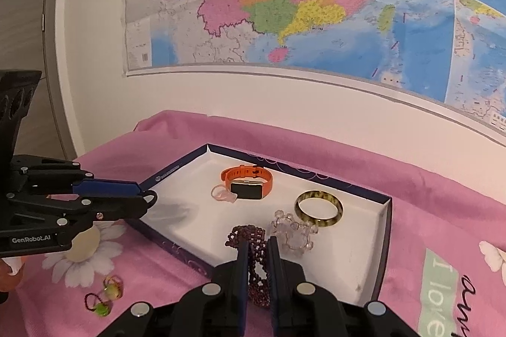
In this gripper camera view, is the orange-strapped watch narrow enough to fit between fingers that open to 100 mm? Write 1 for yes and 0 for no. 1
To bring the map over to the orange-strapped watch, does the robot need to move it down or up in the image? Down
